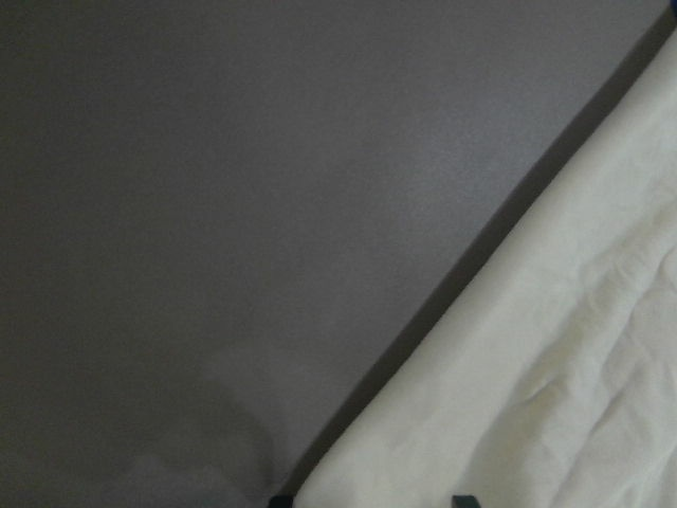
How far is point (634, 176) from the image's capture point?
223mm

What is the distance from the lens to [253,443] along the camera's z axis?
0.162 metres

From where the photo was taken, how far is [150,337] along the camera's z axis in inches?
5.70

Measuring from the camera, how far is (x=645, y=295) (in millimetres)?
233

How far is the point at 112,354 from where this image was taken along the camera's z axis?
141mm

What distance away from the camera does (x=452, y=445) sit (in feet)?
0.640

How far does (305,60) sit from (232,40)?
0.023m

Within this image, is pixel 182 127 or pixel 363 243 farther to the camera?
pixel 363 243

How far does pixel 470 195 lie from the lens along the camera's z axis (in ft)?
0.622

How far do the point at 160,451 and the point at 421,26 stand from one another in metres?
0.164

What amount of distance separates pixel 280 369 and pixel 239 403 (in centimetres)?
1.7

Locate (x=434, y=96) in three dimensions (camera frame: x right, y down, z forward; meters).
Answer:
(0.034, -0.058, 0.178)

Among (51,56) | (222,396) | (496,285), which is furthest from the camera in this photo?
(496,285)

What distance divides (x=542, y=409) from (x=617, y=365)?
1.98 inches

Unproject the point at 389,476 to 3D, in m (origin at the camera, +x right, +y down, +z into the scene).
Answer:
(0.019, 0.082, 0.183)

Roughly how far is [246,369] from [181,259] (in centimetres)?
4.1

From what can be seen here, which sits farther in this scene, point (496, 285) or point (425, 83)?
point (496, 285)

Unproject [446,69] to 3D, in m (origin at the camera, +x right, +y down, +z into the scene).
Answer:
(0.039, -0.068, 0.179)

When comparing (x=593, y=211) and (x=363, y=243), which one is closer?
(x=363, y=243)

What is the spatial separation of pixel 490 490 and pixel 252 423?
0.355 feet

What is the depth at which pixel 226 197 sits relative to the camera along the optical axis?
0.492 ft

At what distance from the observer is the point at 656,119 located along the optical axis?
225 millimetres

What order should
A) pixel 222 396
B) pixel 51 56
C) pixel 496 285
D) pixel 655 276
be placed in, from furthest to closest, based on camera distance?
pixel 655 276 > pixel 496 285 > pixel 222 396 > pixel 51 56
